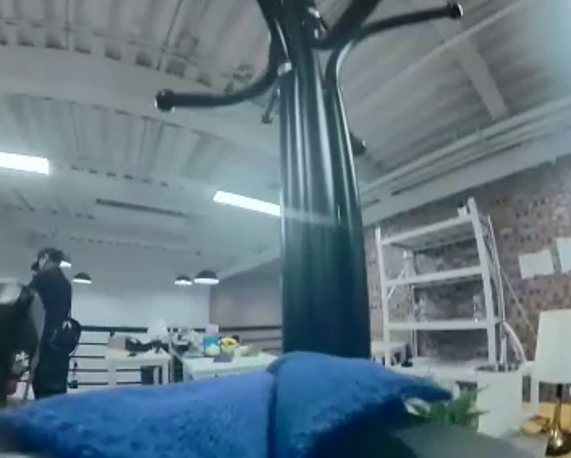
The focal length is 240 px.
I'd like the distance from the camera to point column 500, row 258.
approx. 1.92 metres
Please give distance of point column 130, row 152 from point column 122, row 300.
approx. 3.10 metres
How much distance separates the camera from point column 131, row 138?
approx. 2.42 metres
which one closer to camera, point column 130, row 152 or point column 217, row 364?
point column 217, row 364
